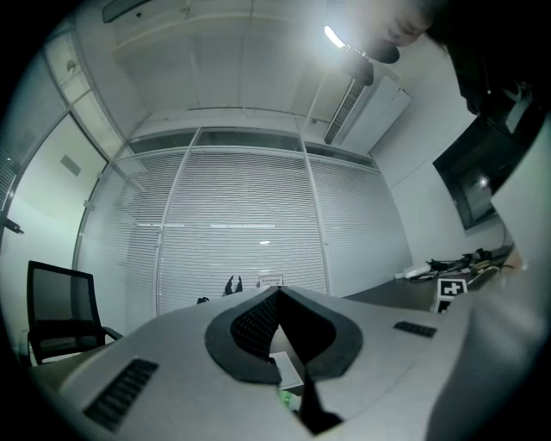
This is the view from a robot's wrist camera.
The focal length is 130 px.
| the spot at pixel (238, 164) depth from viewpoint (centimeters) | 116.3 |
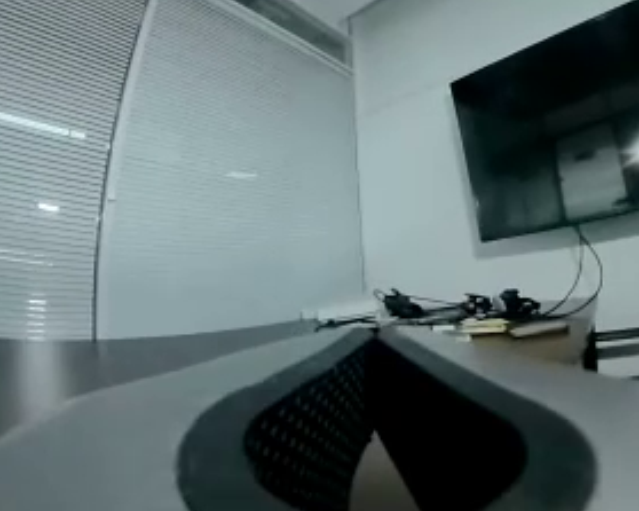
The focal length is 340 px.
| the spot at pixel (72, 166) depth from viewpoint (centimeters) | 100.2 |
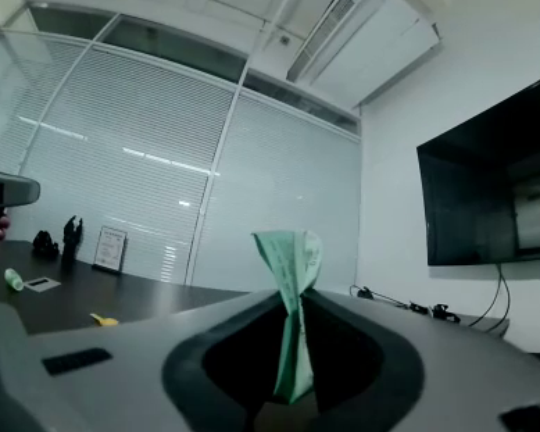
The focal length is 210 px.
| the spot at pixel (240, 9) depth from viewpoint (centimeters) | 155.8 |
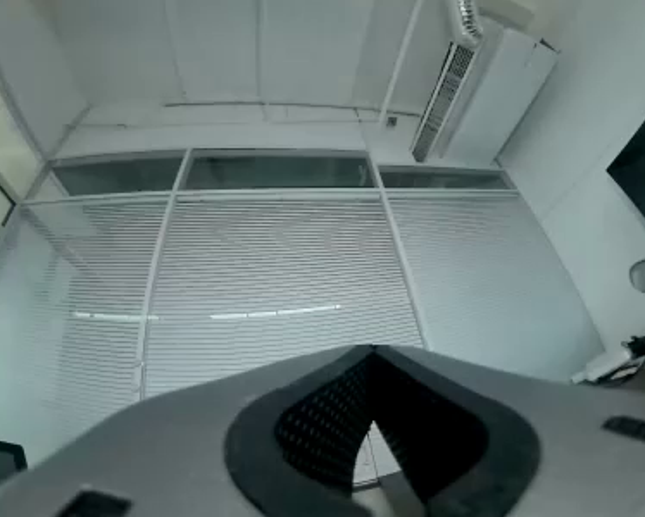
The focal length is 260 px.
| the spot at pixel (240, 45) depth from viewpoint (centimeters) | 155.1 |
